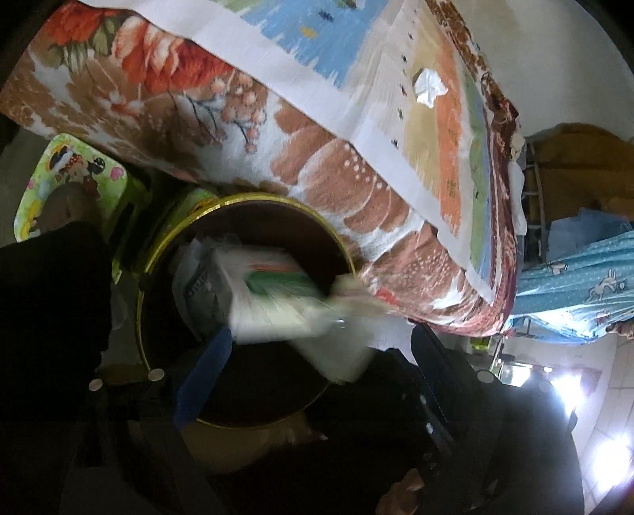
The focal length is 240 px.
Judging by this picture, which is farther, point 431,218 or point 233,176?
point 431,218

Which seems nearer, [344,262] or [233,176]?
[233,176]

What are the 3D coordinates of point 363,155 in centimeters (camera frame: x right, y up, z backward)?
(4.1, 10.1, -21.4)

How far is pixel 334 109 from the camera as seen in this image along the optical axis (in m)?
0.186

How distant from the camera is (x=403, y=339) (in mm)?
1377

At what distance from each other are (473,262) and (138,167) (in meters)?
0.723

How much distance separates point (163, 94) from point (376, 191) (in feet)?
0.740

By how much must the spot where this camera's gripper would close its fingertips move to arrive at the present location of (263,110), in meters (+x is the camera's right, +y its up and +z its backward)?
(-0.045, 0.154, -0.031)

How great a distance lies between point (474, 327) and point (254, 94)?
2.667ft

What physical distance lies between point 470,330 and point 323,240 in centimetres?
68.7

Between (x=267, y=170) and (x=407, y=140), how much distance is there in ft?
0.565

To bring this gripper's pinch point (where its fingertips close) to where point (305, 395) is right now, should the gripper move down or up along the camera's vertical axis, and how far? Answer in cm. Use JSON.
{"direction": "down", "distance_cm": 12.9}

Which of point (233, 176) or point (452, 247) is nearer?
point (233, 176)

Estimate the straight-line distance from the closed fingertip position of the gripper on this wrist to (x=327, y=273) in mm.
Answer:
186

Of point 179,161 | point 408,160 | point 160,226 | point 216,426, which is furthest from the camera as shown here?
point 160,226

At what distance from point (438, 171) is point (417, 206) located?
0.344 ft

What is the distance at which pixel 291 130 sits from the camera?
0.179 metres

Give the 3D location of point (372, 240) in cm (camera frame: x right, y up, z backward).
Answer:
(6.5, 2.7, -30.3)

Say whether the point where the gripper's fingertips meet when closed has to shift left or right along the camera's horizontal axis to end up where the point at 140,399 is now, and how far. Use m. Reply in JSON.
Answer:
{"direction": "left", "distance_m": 0.060}

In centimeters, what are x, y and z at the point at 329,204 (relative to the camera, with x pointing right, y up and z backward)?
(0.9, 6.1, -25.5)

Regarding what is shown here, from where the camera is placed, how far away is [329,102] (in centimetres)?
18.2

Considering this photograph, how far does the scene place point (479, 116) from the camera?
0.622 meters

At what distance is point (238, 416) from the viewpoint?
0.215 meters

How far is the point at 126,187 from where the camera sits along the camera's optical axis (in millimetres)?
320

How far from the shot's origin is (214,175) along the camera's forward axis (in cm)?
23.3

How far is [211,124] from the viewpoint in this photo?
164 mm

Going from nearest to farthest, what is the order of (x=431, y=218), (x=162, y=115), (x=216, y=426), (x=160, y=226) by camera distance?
1. (x=162, y=115)
2. (x=216, y=426)
3. (x=431, y=218)
4. (x=160, y=226)
